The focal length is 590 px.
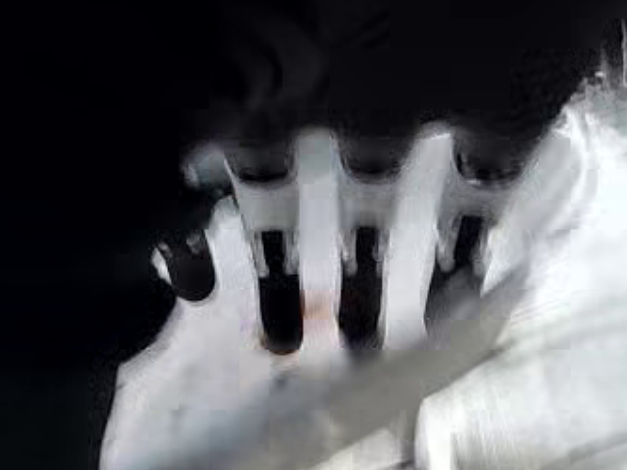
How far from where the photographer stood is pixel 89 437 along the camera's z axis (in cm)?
7.4

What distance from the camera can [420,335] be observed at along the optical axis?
0.121 meters

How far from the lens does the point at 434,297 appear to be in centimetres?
12.1

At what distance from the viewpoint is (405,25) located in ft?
0.242

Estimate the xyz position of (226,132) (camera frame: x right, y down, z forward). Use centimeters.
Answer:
(-1.0, -1.2, 7.2)

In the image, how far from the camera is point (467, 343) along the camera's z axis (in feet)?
0.405

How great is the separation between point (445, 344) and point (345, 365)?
0.84 inches

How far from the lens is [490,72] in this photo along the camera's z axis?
0.267 ft

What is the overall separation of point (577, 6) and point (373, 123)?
27mm

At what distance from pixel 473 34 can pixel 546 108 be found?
20 millimetres

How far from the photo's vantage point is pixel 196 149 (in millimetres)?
68

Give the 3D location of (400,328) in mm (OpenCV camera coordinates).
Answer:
(18, 19, 121)

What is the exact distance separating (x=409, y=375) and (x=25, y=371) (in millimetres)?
79

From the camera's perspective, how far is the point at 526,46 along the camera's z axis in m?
0.081
